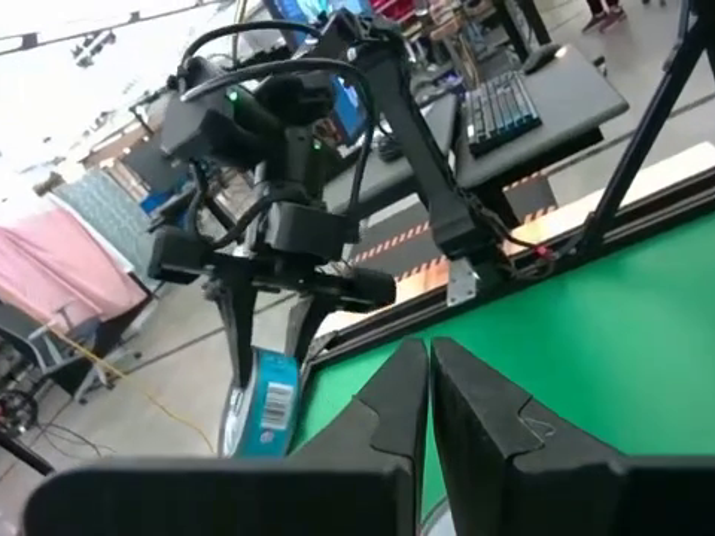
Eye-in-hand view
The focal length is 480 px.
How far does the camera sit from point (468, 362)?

8.8 centimeters

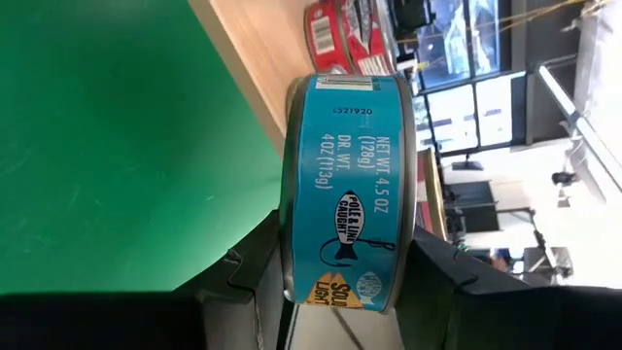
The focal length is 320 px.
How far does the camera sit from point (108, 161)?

25.3 centimeters

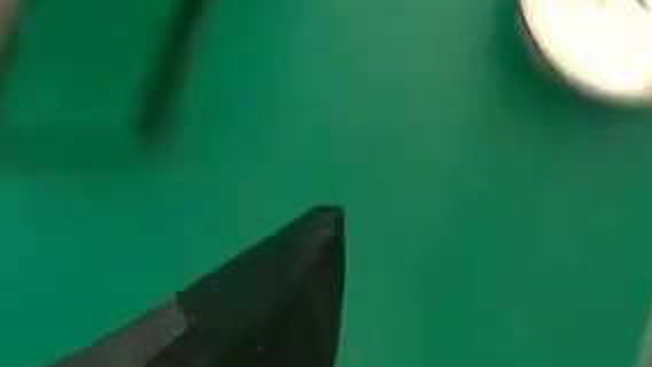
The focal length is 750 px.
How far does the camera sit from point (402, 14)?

30.4 centimeters

